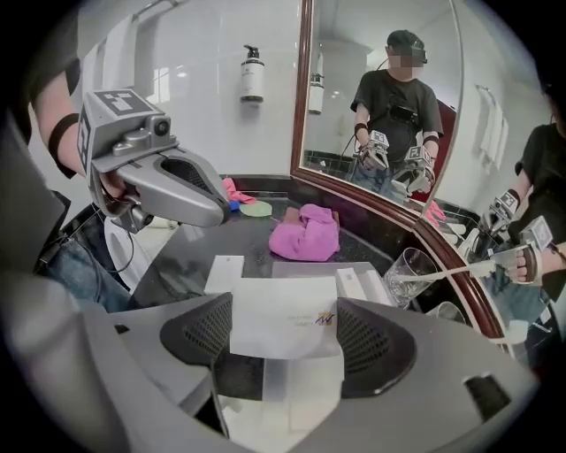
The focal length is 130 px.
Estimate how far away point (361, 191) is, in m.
0.291
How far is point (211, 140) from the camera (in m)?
0.362
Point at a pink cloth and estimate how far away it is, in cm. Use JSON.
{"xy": [309, 240], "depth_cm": 27.5}
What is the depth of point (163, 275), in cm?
22.3
